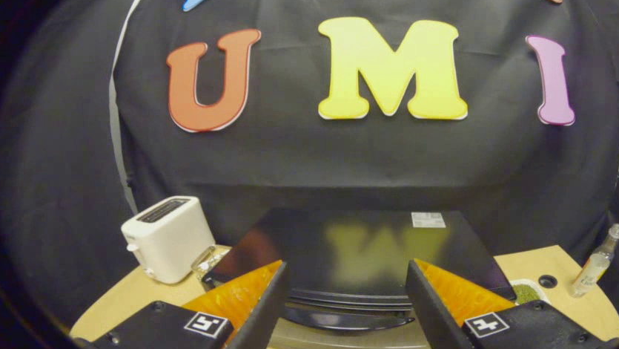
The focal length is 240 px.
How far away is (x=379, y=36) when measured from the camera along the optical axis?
0.46 m

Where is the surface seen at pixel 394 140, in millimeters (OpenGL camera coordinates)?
(187, 87, -501)

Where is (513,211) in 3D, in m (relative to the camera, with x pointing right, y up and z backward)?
(0.531, -0.117, -0.453)

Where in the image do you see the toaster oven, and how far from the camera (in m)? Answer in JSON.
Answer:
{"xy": [356, 254], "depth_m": 0.260}

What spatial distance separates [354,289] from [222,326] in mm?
162

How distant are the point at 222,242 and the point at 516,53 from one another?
40.05 inches

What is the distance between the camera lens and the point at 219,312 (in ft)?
0.28

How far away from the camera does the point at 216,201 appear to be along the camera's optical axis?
0.62 m

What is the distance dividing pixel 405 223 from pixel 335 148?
276mm

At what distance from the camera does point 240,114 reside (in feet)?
1.86

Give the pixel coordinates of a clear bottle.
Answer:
[598,261]

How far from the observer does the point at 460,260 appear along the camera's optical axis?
209 mm

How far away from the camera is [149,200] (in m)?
0.68

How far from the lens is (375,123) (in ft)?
1.66

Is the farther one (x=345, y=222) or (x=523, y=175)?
(x=523, y=175)

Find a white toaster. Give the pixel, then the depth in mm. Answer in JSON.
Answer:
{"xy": [167, 236], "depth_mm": 418}

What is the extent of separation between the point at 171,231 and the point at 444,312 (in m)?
0.51

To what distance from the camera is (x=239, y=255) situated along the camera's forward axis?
0.28 m

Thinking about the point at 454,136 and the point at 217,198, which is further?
the point at 217,198

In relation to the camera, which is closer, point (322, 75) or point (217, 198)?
point (322, 75)
